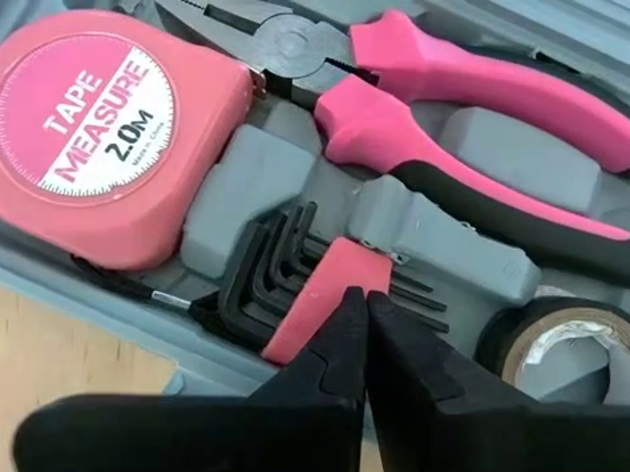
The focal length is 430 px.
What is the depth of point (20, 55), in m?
0.097
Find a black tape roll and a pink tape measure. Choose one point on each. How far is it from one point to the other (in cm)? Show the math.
Black tape roll: at (569, 353), depth ≈ 10.3 cm
Pink tape measure: at (97, 133), depth ≈ 9.4 cm
Offset in the image plane ≈ 12.0 cm
Depth offset = 10.3 - 9.4 = 0.9 cm
Distance = √(offset in the image plane² + depth offset²) = √(12.0² + 0.9²) = 12.0 cm
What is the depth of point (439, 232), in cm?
10.3
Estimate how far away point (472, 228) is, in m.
0.106
